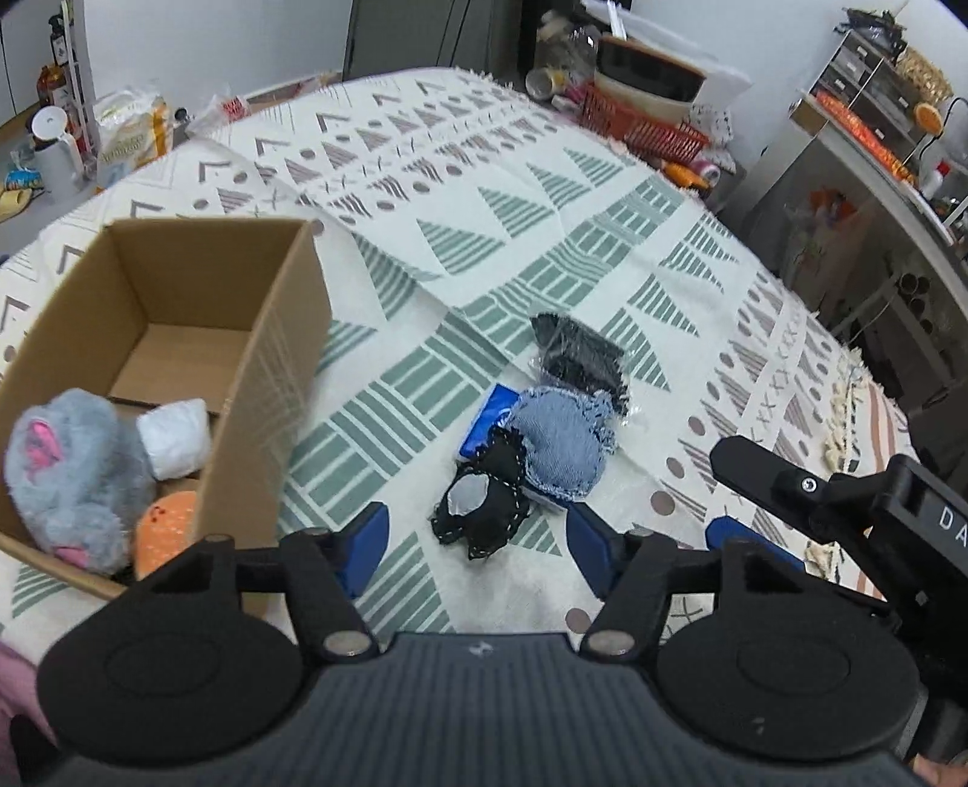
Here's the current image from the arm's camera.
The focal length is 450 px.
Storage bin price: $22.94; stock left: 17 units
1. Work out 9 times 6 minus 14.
40
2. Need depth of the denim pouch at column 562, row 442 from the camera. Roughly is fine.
232 mm
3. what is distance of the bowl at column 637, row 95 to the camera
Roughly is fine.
461 mm
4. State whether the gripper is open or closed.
The gripper is open, with a wide gap between its two fingers.
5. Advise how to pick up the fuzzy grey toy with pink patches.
Squeeze its soft body gently and lift.
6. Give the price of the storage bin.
The storage bin costs $22.94.
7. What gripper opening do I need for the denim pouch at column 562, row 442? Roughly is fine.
60 mm
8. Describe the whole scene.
A gripper reaches over a table covered with a white cloth printed with green and grey geometric shapes. An open cardboard box holding a fuzzy grey item, a white item and an orange item sits on the left, while a small pile of black, blue and denim items lies in the middle. Household clutter and shelves can be seen around the table.
